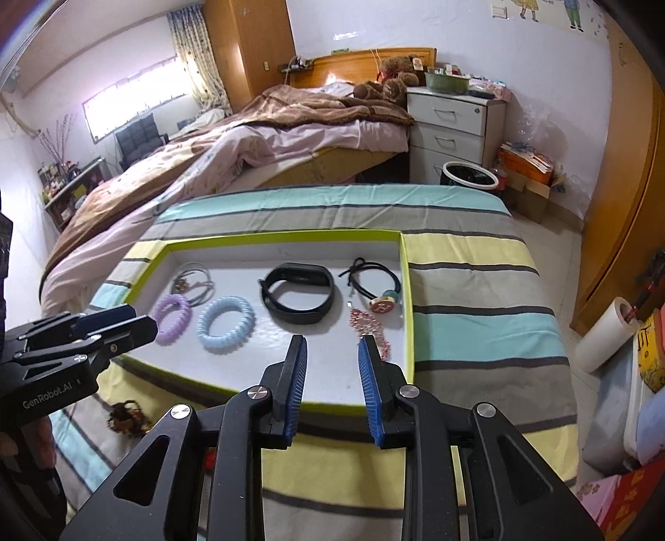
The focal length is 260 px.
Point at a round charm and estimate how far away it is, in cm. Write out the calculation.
Position in the image: (382, 305)
Edge pixels: (370, 307), (394, 302)
Span in pixels = √((394 − 370)² + (307 − 302)²) = 25 px
Real span ≈ 1.9 cm
Depth = focal length × real span / span in pixels = 260 × 1.9 / 25 = 19.8 cm
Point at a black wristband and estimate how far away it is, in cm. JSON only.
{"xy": [296, 273], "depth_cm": 22.4}
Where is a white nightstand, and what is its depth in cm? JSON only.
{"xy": [453, 126], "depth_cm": 87.8}
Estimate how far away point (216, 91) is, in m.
1.983
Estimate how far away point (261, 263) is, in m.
0.261
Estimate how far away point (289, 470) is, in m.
0.128
